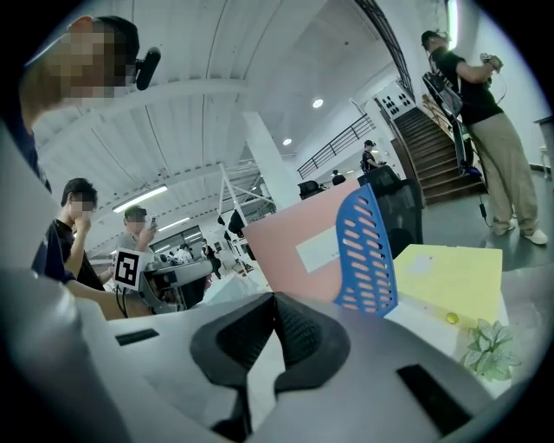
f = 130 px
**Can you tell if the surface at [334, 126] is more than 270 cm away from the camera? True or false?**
True

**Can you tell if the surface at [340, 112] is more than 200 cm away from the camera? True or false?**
True

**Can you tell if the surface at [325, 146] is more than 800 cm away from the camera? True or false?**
False

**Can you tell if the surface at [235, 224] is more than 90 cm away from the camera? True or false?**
True

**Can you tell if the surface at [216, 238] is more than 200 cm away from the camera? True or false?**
True

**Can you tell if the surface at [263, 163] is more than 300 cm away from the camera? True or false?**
False

